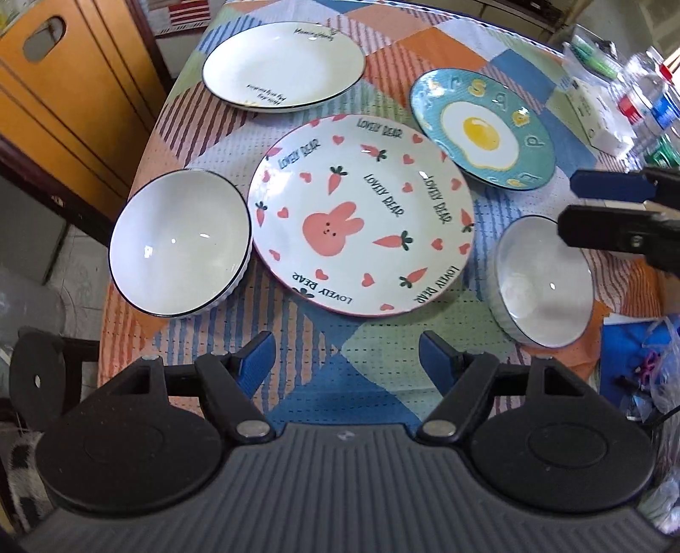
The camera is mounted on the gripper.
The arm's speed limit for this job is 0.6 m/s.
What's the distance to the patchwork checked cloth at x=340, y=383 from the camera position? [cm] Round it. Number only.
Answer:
24
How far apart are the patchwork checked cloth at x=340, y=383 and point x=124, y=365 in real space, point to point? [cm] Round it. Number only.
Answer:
19
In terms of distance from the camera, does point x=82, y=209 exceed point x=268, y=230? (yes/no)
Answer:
yes
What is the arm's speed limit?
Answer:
The arm's speed limit is 0.6 m/s.
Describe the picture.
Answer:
Black gripper parts are seen above a table with a patchwork cloth, holding three decorated plates and two white bowls, with assorted items at the right edge.
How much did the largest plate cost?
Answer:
Can't tell from the photo.
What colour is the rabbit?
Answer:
The rabbit is pinkish red.
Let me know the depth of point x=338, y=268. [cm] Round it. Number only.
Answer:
26
